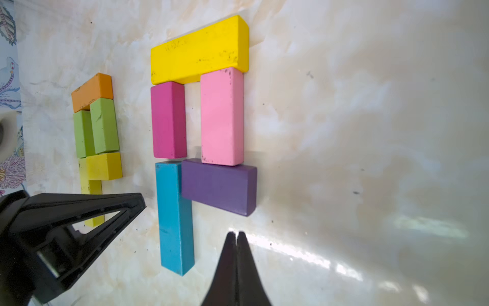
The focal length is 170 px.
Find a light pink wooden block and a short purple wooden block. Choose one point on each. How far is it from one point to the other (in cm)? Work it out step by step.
Light pink wooden block: pixel (222, 116), depth ≈ 11.7 cm
Short purple wooden block: pixel (220, 187), depth ≈ 12.1 cm
Difference in the image plane ≈ 4.6 cm
Depth difference = 12.1 - 11.7 = 0.4 cm
Distance = √(difference in the image plane² + depth difference²) = √(4.6² + 0.4²) = 4.6 cm
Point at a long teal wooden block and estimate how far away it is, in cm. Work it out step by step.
Position in the image: (174, 220)
Opposite edges: (172, 161), (178, 274)
Span in the image = √((178 - 172)² + (274 - 161)²) = 113 px
Real span ≈ 9.1 cm
Depth = focal length · real span / span in the image = 170 · 9.1 / 113 = 13.7 cm
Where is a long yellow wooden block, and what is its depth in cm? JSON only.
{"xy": [198, 50], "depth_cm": 12.6}
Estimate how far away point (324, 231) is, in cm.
10.3
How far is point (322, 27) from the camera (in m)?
0.099
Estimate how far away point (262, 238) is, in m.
0.123
